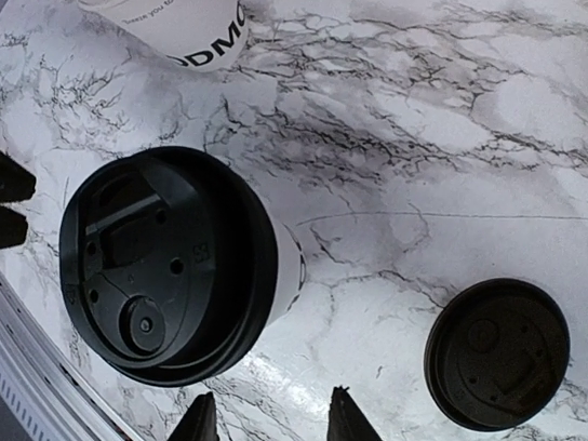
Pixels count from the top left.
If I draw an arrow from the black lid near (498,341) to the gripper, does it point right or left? left
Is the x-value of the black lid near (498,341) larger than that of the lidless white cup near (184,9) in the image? yes
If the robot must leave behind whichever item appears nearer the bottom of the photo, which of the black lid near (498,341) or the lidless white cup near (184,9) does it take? the lidless white cup
